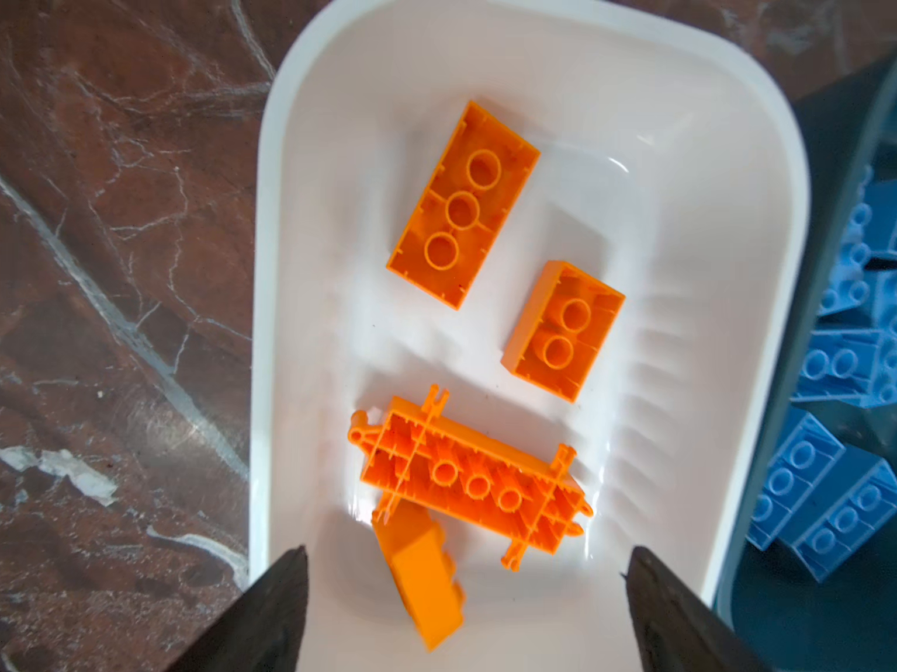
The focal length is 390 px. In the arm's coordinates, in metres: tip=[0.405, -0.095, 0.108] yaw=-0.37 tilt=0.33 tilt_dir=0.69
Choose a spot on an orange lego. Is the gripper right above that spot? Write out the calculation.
Orange lego: pixel (485, 166)
Spot straight below the gripper: (433, 445)
Gap right in the picture ≈ 0.022 m
Gap up in the picture ≈ 0.104 m
Picture right, in the arm's axes = (cos(yaw), sin(yaw)) = (cos(-0.37), sin(-0.37)) = (0.932, -0.362)
Picture up, in the arm's axes = (-sin(yaw), cos(yaw)) = (0.362, 0.932)
Move = gap right * picture right + gap up * picture up = 0.022 * (0.932, -0.362) + 0.104 * (0.362, 0.932) = (0.058, 0.089) m
Goal = tip + move = (0.405, -0.095) + (0.058, 0.089) = (0.463, -0.006) m
Length of the move = sqrt(0.058^2 + 0.089^2) = 0.106 m
Lined up (within 0.02 m)? 0.106 >= 0.02, so no
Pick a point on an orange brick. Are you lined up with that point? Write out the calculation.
Orange brick: pixel (439, 465)
Spot straight below the gripper: (433, 445)
Gap right in the picture ≈ 0.002 m
Gap up in the picture ≈ -0.009 m
Picture right, in the arm's axes = (cos(yaw), sin(yaw)) = (cos(-0.37), sin(-0.37)) = (0.932, -0.362)
Picture up, in the arm's axes = (-sin(yaw), cos(yaw)) = (0.362, 0.932)
Move = gap right * picture right + gap up * picture up = 0.002 * (0.932, -0.362) + (-0.009) * (0.362, 0.932) = (-0.001, -0.009) m
Goal = tip + move = (0.405, -0.095) + (-0.001, -0.009) = (0.404, -0.104) m
Length of the move = sqrt((-0.001)^2 + (-0.009)^2) = 0.009 m
Lined up (within 0.02 m)? 0.009 < 0.02, so yes
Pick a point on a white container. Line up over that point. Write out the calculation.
White container: pixel (664, 195)
Spot straight below the gripper: (433, 445)
Gap right in the picture ≈ 0.101 m
Gap up in the picture ≈ 0.097 m
Picture right, in the arm's axes = (cos(yaw), sin(yaw)) = (cos(-0.37), sin(-0.37)) = (0.932, -0.362)
Picture up, in the arm's axes = (-sin(yaw), cos(yaw)) = (0.362, 0.932)
Move = gap right * picture right + gap up * picture up = 0.101 * (0.932, -0.362) + 0.097 * (0.362, 0.932) = (0.129, 0.054) m
Goal = tip + move = (0.405, -0.095) + (0.129, 0.054) = (0.534, -0.041) m
Length of the move = sqrt(0.129^2 + 0.054^2) = 0.140 m
Already lined up (within 0.02 m)? 0.140 >= 0.02, so no
